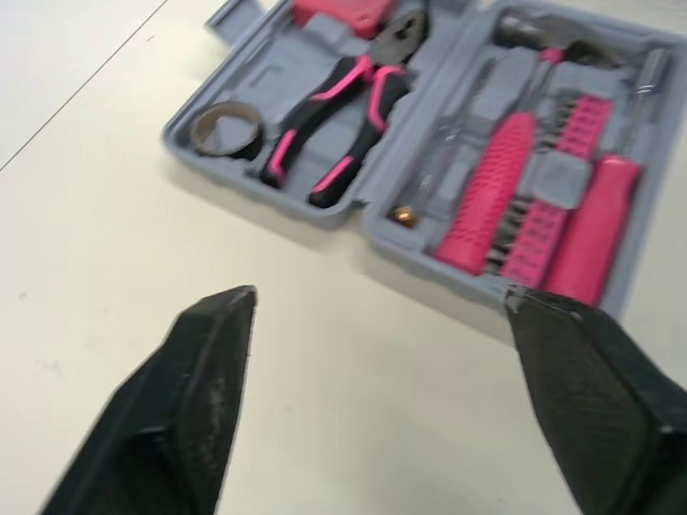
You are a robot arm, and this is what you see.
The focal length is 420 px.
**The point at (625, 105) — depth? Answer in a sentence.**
The distance from the camera to the point at (625, 105) is 231 mm.

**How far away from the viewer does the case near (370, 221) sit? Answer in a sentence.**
In camera coordinates, the case near (370, 221) has a depth of 200 mm.

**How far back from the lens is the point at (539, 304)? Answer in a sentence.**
Seen from the camera, the point at (539, 304) lies at a depth of 86 mm.

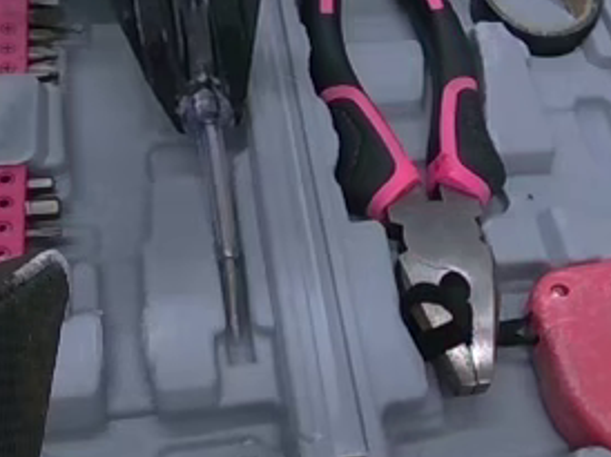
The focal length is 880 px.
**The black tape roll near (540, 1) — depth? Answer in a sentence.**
The distance from the camera to the black tape roll near (540, 1) is 294 mm.

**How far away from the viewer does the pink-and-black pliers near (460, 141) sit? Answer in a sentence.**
In camera coordinates, the pink-and-black pliers near (460, 141) has a depth of 250 mm.

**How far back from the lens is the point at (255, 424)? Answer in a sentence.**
Seen from the camera, the point at (255, 424) lies at a depth of 214 mm.

